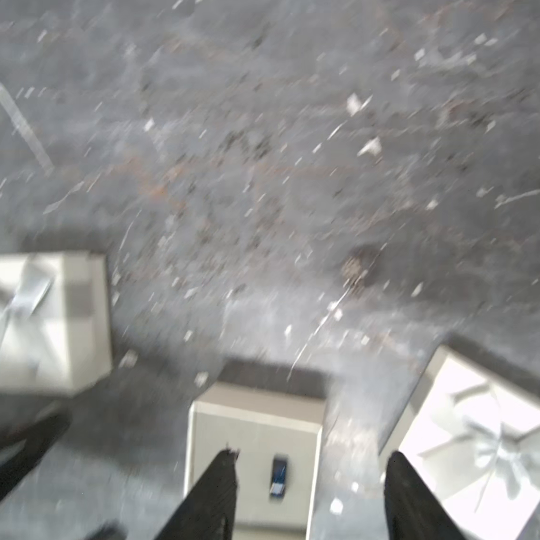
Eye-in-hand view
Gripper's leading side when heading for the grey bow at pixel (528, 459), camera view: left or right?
right
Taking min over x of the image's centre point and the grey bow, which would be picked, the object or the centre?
the centre
